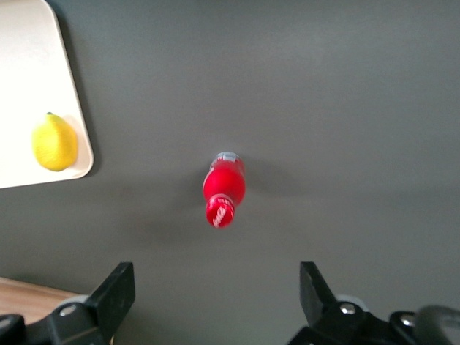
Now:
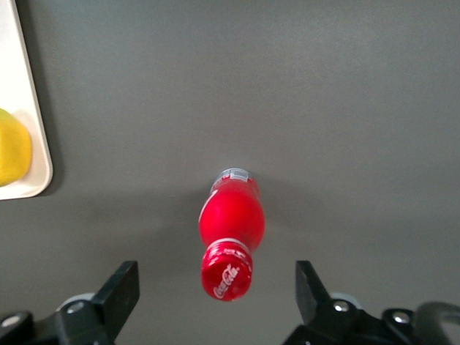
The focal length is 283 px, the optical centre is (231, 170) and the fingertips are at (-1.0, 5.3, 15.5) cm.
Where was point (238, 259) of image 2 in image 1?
[226, 204]
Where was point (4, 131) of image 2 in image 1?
[61, 131]
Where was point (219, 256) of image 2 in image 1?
[215, 206]
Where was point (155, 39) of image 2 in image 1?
[164, 59]
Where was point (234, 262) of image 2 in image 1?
[223, 205]
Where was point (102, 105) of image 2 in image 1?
[127, 109]
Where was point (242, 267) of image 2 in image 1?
[228, 210]
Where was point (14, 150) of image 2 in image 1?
[68, 145]
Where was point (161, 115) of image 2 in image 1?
[171, 115]
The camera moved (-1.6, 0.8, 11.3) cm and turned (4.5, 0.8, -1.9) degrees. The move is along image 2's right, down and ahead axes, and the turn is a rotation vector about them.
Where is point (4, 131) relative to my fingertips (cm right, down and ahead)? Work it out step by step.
In image 1: (61, 131)
Lens distortion: small
Without the rotation = (61, 131) rotated by (-4.5, -0.8, 1.9) degrees = (58, 148)
Disparity in x = 58 - 4 = 54 px
Pixels from centre = 58 - 231 = -173 px
Depth = (focal length * move right - pixels from centre * move ahead) / disparity = (283 * (-1.6) - (-173) * 11.3) / 54 = (-452.8 - (-1954.9)) / 54 = 1502.1 / 54 = 27.8 cm
Right of the camera ~ -22.6 cm
Down from the camera ~ -3.9 cm
Offset = (right, down, depth) - fingertips = (-22.6, -3.9, 27.8) - (-1.0, 5.3, 15.5) = (-21.6, -9.2, 12.3) cm
Is that point where the fingertips would close? no
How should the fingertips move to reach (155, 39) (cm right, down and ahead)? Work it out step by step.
In image 1: (164, 59)
Lens distortion: small
Without the rotation = (164, 59) rotated by (-4.5, -0.8, 1.9) degrees = (165, 81)
Disparity in y = 81 - 39 = 42 px
Pixels from centre = 81 - 170 = -89 px
Depth = (focal length * move down - pixels from centre * move ahead) / disparity = (283 * 0.8 - (-89) * 11.3) / 42 = (226.4 - (-1005.7)) / 42 = 1232.1 / 42 = 29.3 cm
Right of the camera = (x - centre x) * depth / focal length = (155 - 231) * 29.3 / 283 = -7.9 cm
Down from the camera = (y - centre y) * depth / focal length = (39 - 170) * 29.3 / 283 = -13.6 cm
Offset = (right, down, depth) - fingertips = (-7.9, -13.6, 29.3) - (-1.0, 5.3, 15.5) = (-6.9, -18.9, 13.8) cm
Is that point where the fingertips would close? no
